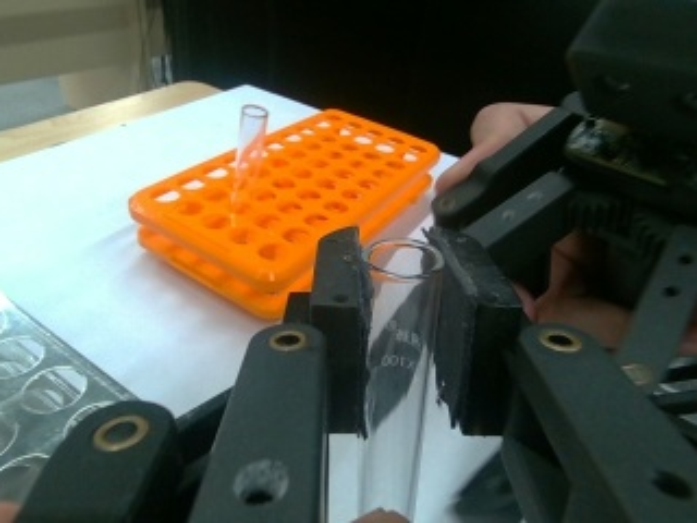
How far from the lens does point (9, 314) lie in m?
0.181

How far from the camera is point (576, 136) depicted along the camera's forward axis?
13.6 centimetres

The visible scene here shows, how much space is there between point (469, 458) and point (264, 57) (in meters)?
1.374

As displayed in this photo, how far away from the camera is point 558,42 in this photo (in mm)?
939

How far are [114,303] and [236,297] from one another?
7.9 centimetres

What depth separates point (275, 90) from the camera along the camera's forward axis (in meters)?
1.409

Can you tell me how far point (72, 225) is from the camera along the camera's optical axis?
34.5cm

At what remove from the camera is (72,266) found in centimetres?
31.1

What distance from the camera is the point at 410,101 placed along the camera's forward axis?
1.170m

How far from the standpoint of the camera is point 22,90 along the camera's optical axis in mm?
2103

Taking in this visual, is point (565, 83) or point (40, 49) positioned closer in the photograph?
point (565, 83)

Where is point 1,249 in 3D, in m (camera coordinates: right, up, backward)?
(-0.234, 0.008, -0.315)

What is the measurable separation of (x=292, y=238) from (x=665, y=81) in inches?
8.70

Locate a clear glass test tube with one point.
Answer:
(397, 360)

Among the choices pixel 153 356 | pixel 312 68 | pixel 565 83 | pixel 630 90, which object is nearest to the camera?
pixel 630 90

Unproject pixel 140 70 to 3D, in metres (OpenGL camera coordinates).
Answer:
(-0.757, 0.694, -1.707)

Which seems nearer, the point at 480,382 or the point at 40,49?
the point at 480,382

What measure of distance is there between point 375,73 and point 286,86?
0.313 m
